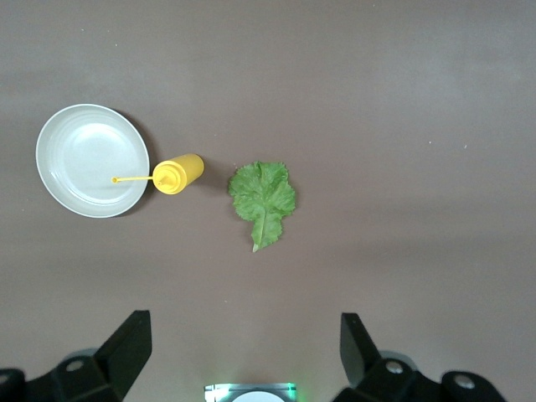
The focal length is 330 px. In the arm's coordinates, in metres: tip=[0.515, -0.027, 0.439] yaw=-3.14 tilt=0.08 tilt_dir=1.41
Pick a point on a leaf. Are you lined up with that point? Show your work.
Leaf: at (261, 192)
Where the gripper would land: (264, 190)
Offset right in the picture ≈ -0.005 m
Offset up in the picture ≈ -0.003 m
Picture right, in the arm's axes = (cos(yaw), sin(yaw)) = (cos(-3.14), sin(-3.14)) = (-1.000, -0.002)
Picture up, in the arm's axes = (-sin(yaw), cos(yaw)) = (0.002, -1.000)
Move = offset right × picture right + offset up × picture up = -0.005 × (-1.000, -0.002) + (-0.003) × (0.002, -1.000) = (0.005, 0.003) m
Target = tip + move = (0.515, -0.027) + (0.005, 0.003) = (0.520, -0.024) m
Length of the move = √(0.005² + 0.003²) = 0.006 m
Lined up (within 0.02 m)? 0.006 < 0.02, so yes
